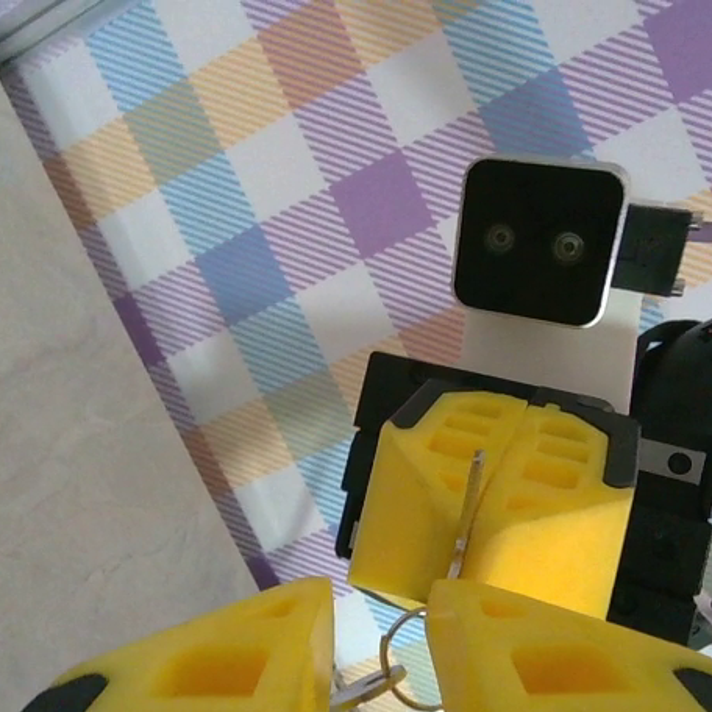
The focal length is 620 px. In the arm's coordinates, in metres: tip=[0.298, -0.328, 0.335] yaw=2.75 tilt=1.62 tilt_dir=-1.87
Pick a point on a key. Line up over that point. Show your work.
Key: pixel (467, 508)
Where the gripper would land: (388, 608)
Offset right in the picture ≈ -0.004 m
Offset up in the picture ≈ 0.010 m
Picture right, in the arm's axes = (cos(yaw), sin(yaw)) = (cos(2.75), sin(2.75)) = (-0.924, 0.382)
Picture up, in the arm's axes = (-sin(yaw), cos(yaw)) = (-0.382, -0.924)
Move = offset right * picture right + offset up * picture up = -0.004 * (-0.924, 0.382) + 0.010 * (-0.382, -0.924) = (0.000, -0.011) m
Goal = tip + move = (0.298, -0.328) + (0.000, -0.011) = (0.298, -0.339) m
Distance to move = sqrt(0.000^2 + (-0.011)^2) = 0.011 m
Lined up before the move (within 0.02 m)? 0.011 < 0.02, so yes
